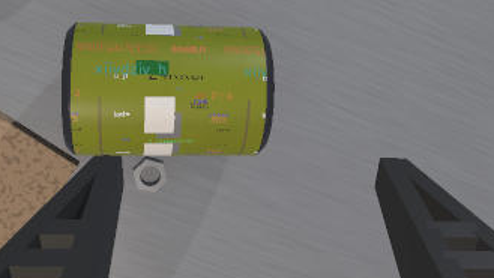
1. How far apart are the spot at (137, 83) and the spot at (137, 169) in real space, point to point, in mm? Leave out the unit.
87
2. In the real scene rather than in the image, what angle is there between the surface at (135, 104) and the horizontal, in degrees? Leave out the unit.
6
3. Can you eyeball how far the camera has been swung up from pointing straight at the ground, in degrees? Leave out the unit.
15
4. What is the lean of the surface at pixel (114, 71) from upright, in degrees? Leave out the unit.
70
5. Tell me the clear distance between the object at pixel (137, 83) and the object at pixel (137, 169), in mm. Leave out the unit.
16
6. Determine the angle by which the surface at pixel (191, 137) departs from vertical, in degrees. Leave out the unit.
53
